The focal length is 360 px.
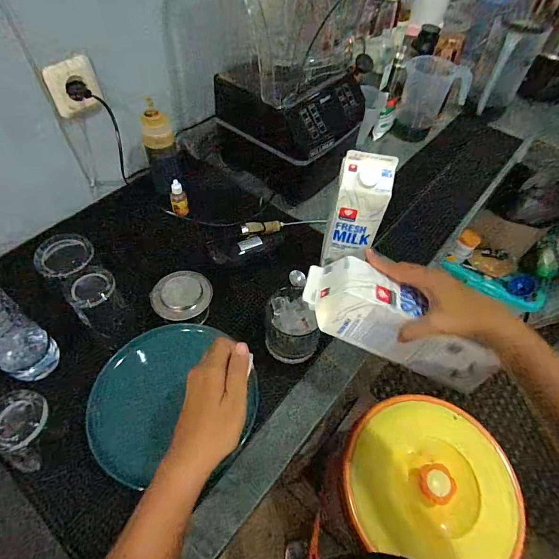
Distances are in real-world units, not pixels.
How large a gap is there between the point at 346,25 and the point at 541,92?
0.921 m

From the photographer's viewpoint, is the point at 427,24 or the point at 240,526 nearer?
the point at 240,526

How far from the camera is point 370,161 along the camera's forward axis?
501mm

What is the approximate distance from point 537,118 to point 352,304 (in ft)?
4.179

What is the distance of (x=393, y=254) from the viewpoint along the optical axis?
1212 mm

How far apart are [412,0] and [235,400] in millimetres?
1110

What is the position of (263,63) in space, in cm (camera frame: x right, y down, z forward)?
(-2.7, -36.4, 61.3)

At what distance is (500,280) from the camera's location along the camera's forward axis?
1.455 meters

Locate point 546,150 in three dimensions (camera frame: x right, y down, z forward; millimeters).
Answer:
(957, -463, 1301)

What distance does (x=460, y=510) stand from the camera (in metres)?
0.608

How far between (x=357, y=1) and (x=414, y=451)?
31.09 inches

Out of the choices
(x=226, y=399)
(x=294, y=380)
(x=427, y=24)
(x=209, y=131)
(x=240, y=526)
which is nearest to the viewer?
(x=226, y=399)

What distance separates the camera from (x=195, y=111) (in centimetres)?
80.9

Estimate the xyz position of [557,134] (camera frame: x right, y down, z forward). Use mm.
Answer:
(927, -484, 1214)

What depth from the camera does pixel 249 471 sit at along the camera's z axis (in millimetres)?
482

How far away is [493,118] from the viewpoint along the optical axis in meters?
1.004

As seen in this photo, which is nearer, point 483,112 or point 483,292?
point 483,112

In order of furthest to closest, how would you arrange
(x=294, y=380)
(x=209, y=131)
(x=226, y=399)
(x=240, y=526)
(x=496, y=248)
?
(x=496, y=248) > (x=209, y=131) > (x=294, y=380) > (x=240, y=526) > (x=226, y=399)

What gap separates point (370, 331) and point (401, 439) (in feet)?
1.160

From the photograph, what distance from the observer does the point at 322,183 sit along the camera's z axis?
0.774m

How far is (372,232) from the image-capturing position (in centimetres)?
57.0

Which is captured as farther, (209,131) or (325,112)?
(209,131)

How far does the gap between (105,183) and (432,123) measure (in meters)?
0.844
